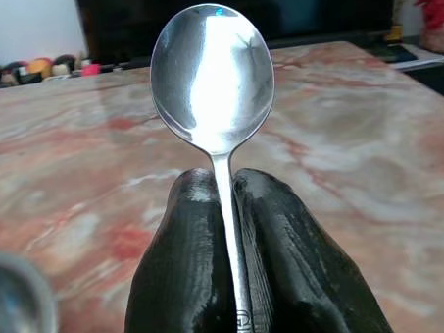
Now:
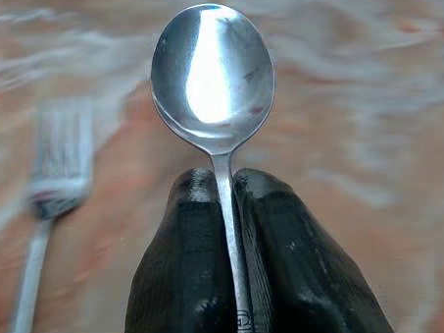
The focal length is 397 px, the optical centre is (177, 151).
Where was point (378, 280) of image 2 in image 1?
out of view
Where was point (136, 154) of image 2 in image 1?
hidden
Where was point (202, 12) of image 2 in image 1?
moved
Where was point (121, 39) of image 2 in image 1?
hidden
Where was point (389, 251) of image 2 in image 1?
out of view
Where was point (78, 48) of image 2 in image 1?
hidden
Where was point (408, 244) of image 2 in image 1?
out of view
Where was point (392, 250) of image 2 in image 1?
out of view
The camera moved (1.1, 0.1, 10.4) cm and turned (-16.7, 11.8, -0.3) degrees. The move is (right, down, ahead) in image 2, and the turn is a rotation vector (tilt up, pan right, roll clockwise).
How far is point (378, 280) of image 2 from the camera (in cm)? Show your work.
In image 1: out of view, so can't triangulate
Depth by eye: about 12.1 cm
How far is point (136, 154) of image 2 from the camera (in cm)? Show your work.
In image 1: hidden, so can't triangulate
Depth by eye: about 16.4 cm
